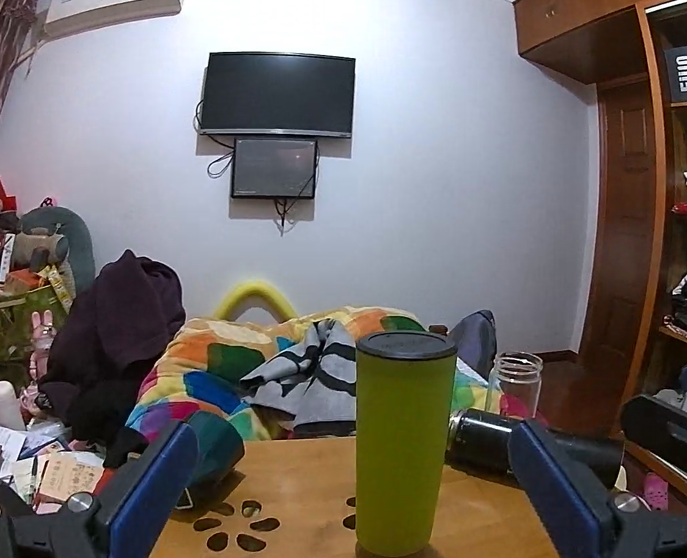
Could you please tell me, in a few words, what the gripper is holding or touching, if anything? Nothing, as far as can be seen.
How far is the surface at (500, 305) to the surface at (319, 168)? Roughly 4.4ft
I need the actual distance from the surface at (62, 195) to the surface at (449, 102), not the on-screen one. Roughly 7.1ft
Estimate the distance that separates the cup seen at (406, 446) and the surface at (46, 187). Roughly 7.1ft
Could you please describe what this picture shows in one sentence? A robot gripper's view of a wooden table with a green tumbler and other containers on it, in a cluttered room with a colourful patchwork blanket and a screen mounted on a white wall.
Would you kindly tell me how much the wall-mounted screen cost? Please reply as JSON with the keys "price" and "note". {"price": null, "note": "The price can't be told from the photo."}
